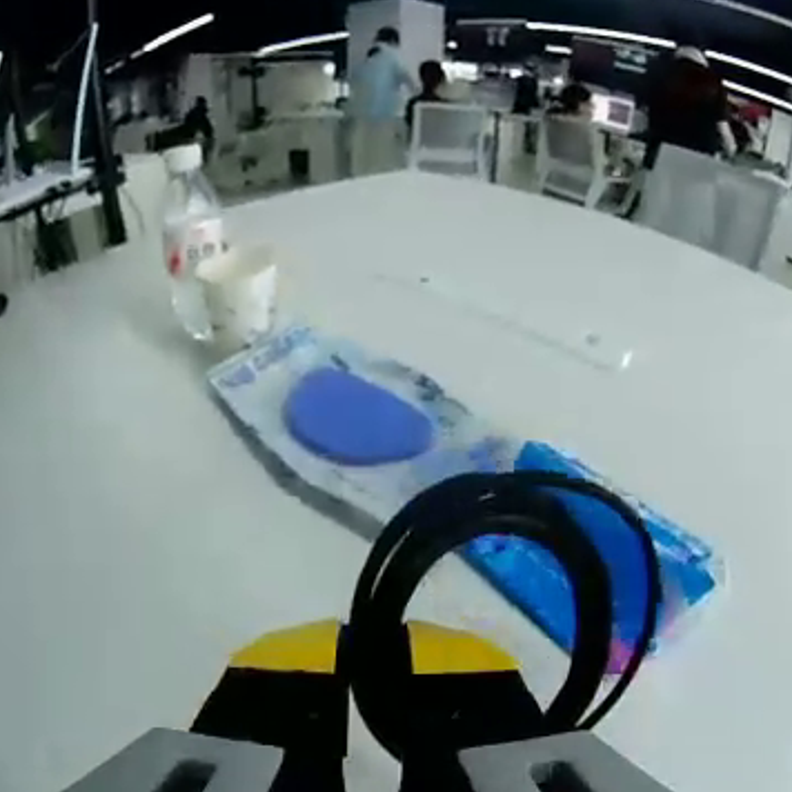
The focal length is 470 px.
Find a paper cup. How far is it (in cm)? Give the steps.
Location: (254, 292)
Edges: (208, 307), (275, 290)
Size in pixels = sqrt((275 - 208)^2 + (307 - 290)^2) = 69 px
Physical size: about 5.4 cm
Depth = focal length * physical size / size in pixels = 470 * 5.4 / 69 = 36.8 cm
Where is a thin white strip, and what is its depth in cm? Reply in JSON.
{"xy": [332, 36], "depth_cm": 434.7}
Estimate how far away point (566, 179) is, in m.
2.444
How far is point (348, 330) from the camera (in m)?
0.428
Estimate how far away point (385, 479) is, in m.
0.273
